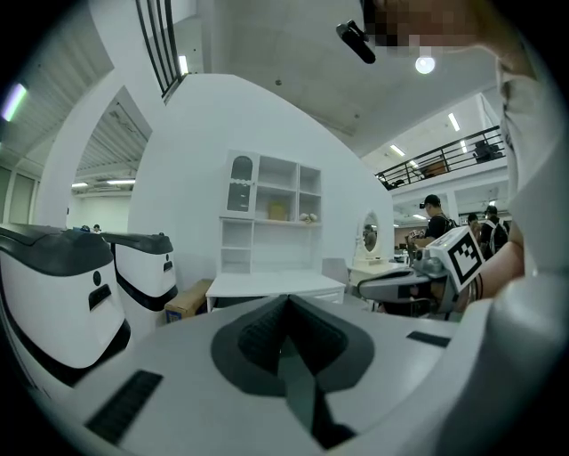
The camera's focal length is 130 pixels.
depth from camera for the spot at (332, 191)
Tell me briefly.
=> Somewhere near 5.6 ft.
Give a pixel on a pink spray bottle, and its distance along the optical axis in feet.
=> I can't spot any pink spray bottle.
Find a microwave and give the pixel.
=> I don't see a microwave.
